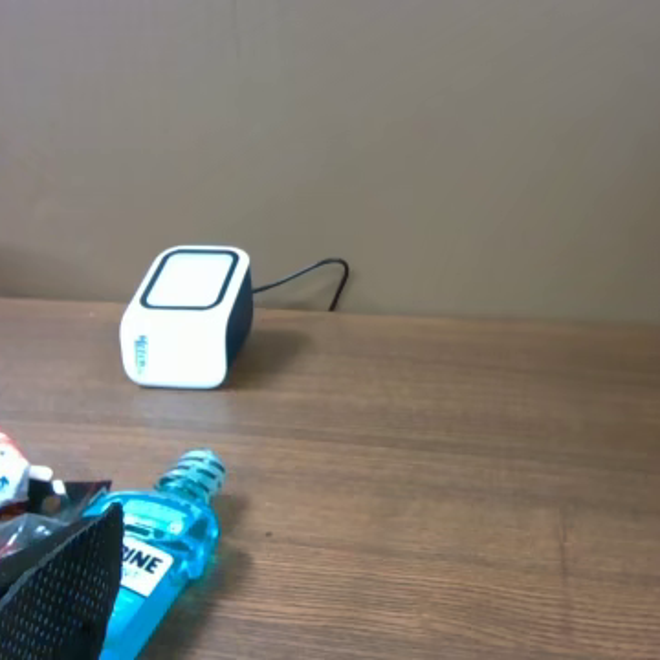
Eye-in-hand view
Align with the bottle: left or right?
Left
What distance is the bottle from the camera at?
12.0 inches
